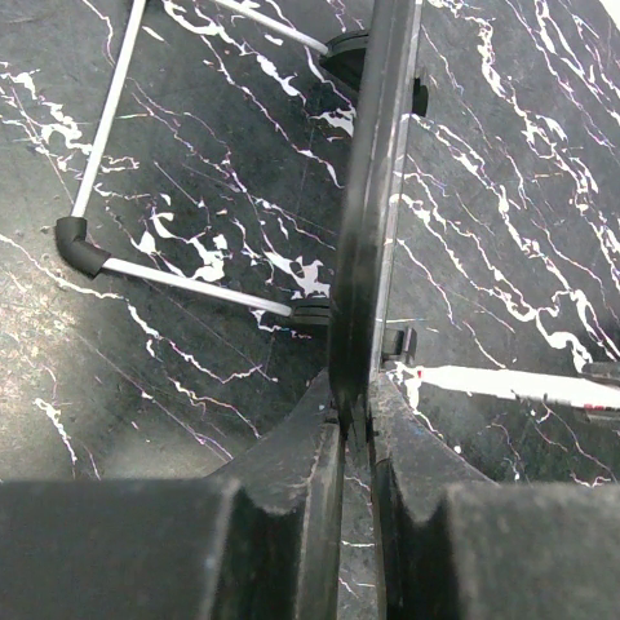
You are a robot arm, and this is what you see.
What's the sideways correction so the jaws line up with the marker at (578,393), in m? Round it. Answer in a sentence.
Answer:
Laterally, the marker at (578,393) lies away from the gripper tips by 0.08 m to the right.
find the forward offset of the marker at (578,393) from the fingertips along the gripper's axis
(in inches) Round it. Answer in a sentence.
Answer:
Depth-wise, along the approach, the marker at (578,393) lies in front of the fingers by 1 in.
